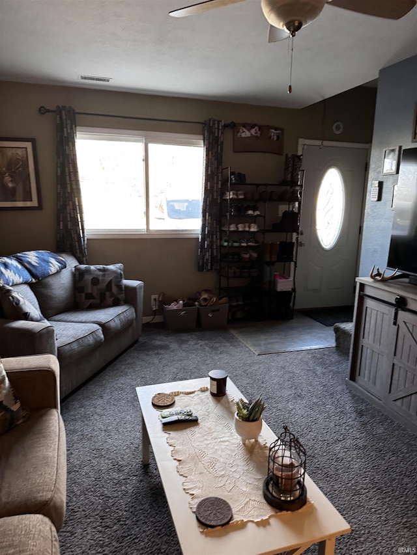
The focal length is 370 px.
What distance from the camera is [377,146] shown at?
10.2ft

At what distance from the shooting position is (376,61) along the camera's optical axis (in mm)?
2875

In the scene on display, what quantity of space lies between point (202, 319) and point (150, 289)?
0.70 m

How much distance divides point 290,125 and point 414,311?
2961mm

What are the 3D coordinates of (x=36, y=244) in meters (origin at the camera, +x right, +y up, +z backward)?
(-1.75, 0.34, -3.71)

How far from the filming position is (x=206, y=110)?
403cm

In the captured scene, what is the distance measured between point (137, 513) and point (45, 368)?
0.77 metres

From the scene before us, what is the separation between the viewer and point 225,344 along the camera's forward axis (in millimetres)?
3561

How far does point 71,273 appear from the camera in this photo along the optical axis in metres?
3.38

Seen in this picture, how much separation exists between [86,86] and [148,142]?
77 centimetres

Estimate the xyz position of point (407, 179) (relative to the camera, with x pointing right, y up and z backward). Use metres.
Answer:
(1.35, 0.67, -2.49)

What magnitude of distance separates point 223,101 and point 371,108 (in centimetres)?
191

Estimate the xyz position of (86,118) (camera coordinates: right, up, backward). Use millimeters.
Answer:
(-1218, 1600, -3670)

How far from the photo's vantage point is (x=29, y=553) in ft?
3.24

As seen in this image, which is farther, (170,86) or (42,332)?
(170,86)

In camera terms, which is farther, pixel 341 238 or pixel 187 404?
pixel 341 238

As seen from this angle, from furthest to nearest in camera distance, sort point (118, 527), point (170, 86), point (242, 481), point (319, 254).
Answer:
point (319, 254) > point (170, 86) > point (118, 527) > point (242, 481)

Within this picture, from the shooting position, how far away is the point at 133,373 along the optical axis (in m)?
2.94

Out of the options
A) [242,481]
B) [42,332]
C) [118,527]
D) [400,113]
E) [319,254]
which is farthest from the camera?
[319,254]

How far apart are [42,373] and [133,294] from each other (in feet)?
5.83

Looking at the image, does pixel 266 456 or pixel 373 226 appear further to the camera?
pixel 373 226

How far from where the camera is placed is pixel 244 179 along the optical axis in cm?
407

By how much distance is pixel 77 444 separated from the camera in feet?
6.85
